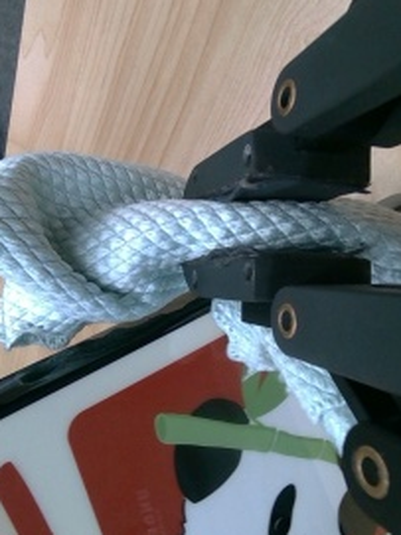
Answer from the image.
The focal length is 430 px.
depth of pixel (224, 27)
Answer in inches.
about 8.4 inches
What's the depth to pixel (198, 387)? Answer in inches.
about 4.6 inches
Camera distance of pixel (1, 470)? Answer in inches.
about 3.7 inches
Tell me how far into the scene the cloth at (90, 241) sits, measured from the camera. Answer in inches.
about 3.6 inches
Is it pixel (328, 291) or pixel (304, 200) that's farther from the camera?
pixel (304, 200)
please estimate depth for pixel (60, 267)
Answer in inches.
about 3.5 inches
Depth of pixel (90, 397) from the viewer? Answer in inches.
about 4.1 inches
